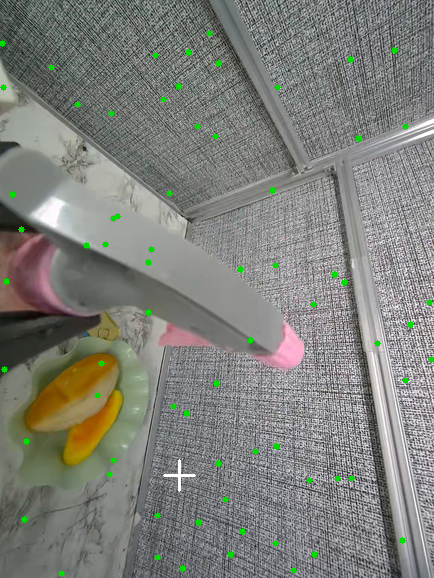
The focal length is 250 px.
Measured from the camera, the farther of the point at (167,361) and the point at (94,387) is the point at (167,361).
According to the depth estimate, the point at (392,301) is 18 inches from the camera.
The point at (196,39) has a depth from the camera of 17 inches.
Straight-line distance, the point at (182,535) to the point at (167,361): 13 inches.
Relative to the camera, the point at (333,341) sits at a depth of 19 inches.
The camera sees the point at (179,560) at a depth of 19 inches.
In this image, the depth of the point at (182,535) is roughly 20 inches.
